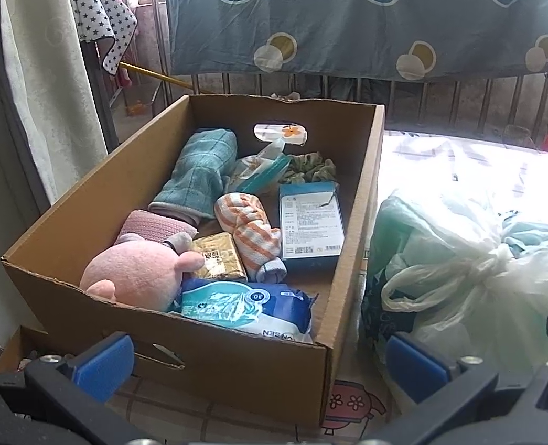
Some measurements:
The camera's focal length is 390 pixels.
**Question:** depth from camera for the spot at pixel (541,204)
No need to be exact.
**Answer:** roughly 490 mm

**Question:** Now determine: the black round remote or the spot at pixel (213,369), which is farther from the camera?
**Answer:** I don't see any black round remote in this image.

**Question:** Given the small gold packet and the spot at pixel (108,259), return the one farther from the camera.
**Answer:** the small gold packet

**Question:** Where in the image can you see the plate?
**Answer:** This image doesn't seem to have a plate in it.

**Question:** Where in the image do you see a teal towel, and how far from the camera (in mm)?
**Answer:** (196,173), 466 mm

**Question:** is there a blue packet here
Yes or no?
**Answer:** yes

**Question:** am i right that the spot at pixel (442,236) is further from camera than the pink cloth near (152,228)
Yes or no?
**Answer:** no

